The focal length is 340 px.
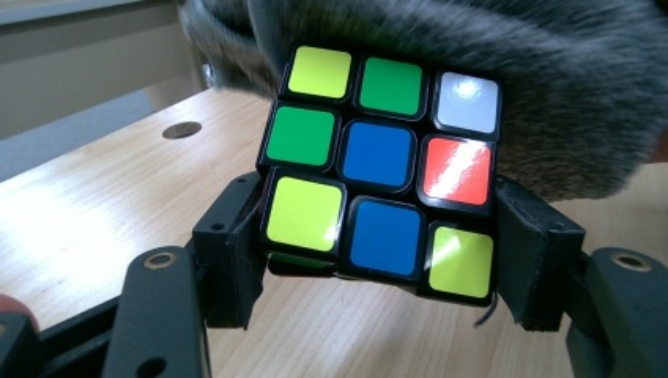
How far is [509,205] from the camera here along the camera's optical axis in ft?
0.26

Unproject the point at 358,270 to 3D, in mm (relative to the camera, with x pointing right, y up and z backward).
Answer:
(6, -18, -77)

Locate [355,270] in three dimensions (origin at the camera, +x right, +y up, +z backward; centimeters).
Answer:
(0.5, -1.8, -7.7)

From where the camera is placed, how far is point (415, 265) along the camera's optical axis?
0.08m

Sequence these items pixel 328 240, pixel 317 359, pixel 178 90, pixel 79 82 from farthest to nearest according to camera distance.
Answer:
pixel 178 90, pixel 79 82, pixel 317 359, pixel 328 240

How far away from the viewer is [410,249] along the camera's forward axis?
0.252 ft

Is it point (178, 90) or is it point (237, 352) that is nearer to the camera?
point (237, 352)

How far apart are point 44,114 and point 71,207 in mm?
1307

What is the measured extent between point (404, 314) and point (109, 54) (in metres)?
1.68

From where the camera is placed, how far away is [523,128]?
0.12 meters

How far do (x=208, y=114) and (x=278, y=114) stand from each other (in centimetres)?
43.2

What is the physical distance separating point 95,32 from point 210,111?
50.00 inches

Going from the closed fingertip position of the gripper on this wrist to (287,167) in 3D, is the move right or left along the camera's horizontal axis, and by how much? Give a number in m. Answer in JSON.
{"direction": "left", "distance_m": 0.021}

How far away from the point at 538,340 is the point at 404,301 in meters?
0.08

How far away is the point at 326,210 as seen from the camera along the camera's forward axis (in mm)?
79

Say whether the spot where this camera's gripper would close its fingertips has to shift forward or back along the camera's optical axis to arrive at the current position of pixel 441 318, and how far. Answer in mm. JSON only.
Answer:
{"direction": "forward", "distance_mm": 93}

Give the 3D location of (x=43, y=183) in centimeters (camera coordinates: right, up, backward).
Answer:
(-30.3, 0.6, -35.3)

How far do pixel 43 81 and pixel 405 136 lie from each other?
1.64m

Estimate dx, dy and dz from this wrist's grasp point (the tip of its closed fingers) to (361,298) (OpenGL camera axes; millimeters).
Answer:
(8, -63, -108)

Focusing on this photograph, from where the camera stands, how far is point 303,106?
0.09 meters

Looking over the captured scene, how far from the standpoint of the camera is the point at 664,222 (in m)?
0.26

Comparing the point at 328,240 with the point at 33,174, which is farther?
the point at 33,174

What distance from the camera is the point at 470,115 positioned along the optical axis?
3.38 inches

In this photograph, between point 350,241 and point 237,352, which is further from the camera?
point 237,352

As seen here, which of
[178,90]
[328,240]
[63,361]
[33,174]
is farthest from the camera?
[178,90]

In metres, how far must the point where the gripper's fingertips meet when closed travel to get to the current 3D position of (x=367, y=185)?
0.03

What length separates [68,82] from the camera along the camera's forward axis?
131.5cm
